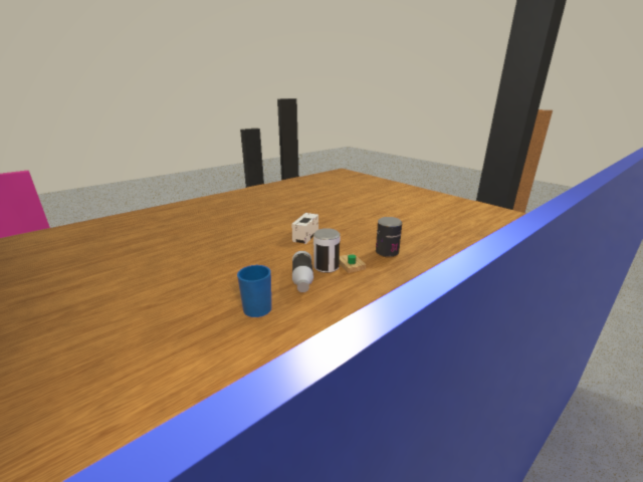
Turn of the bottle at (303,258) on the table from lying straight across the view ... 86 deg
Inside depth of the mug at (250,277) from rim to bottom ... 9.1 cm
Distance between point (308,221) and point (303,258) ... 24.5 cm
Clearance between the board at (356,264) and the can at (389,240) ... 8.0 cm
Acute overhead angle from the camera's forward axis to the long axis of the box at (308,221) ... 21 deg
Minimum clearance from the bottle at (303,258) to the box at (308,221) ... 15.8 cm
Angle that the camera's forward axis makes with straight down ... 65 deg
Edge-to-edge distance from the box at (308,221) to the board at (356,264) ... 15.7 cm
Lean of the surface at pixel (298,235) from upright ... 0 deg
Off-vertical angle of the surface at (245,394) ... 90 deg
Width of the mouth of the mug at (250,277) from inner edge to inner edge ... 6.6 cm
